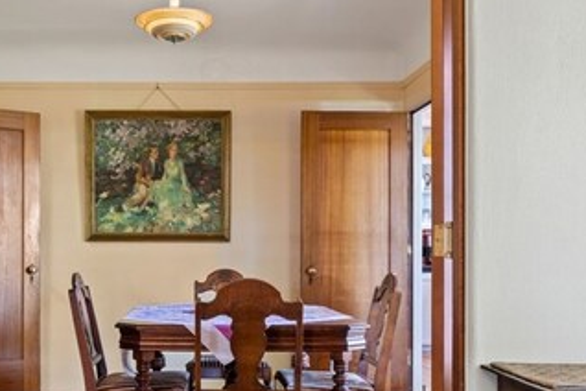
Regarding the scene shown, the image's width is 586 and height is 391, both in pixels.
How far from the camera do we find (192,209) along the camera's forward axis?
15.9ft

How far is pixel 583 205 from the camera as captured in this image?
1877 millimetres

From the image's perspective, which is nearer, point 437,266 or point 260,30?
point 437,266

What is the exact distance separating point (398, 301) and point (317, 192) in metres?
1.84

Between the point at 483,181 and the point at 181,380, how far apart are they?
1724 mm

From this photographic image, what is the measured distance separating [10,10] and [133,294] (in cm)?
213

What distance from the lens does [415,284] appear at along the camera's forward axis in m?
5.01

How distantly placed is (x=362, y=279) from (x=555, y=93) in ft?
10.1

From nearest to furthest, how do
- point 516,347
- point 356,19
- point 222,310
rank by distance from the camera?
point 516,347
point 222,310
point 356,19

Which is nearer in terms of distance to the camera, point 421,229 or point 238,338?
point 238,338

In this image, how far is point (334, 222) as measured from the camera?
15.9ft

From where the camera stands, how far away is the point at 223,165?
193 inches

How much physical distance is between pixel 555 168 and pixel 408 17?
284 cm

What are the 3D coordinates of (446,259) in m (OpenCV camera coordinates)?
(0.41, 0.18, 1.86)

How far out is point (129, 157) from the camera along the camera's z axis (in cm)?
479

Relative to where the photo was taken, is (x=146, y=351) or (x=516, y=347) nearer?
(x=516, y=347)

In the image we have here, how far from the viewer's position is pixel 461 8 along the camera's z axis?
1.88 meters

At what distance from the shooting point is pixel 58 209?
4710 millimetres

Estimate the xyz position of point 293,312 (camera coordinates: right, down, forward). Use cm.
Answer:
(0, 42, 233)

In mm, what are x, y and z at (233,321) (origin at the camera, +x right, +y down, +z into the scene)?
(-222, 467, 2371)

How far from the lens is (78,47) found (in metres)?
4.74

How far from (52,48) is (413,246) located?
305 cm

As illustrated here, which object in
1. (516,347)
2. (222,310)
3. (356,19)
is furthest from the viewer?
(356,19)
